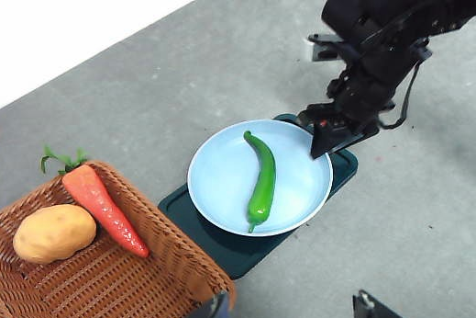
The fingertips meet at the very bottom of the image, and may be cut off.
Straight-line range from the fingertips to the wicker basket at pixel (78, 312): four hundred thirty-seven millimetres.
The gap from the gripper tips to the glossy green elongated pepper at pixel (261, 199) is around four hundred twenty-eight millimetres.
